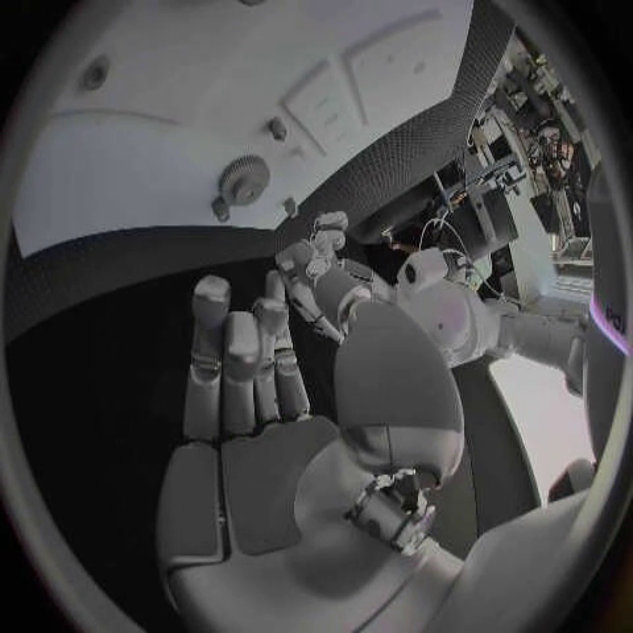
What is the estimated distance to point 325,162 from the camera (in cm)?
23.1

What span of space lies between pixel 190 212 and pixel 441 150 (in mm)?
579

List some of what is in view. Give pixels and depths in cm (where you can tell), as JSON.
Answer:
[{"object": "black table", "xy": [119, 343]}, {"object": "short peg", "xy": [277, 128], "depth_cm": 12.9}, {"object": "task board", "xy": [158, 147]}, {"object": "small gear", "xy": [243, 176], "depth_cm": 15.8}]

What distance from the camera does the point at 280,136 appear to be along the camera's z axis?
0.435 feet

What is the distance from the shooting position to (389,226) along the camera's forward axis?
1480mm

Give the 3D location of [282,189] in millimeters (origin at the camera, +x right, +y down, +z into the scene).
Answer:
(-44, -155, 244)

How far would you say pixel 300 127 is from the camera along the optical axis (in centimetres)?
14.9

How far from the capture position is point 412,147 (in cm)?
27.4

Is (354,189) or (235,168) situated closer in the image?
(235,168)

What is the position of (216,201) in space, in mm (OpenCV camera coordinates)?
(-115, -111, 179)

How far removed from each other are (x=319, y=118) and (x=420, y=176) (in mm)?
518

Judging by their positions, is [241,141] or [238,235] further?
[238,235]

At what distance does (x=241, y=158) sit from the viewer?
0.150m

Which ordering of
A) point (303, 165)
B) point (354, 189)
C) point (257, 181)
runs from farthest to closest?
1. point (354, 189)
2. point (303, 165)
3. point (257, 181)

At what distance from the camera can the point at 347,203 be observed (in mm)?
436

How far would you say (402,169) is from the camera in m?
0.368

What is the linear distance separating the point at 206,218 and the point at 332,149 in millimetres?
188

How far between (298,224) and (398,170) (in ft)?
0.943
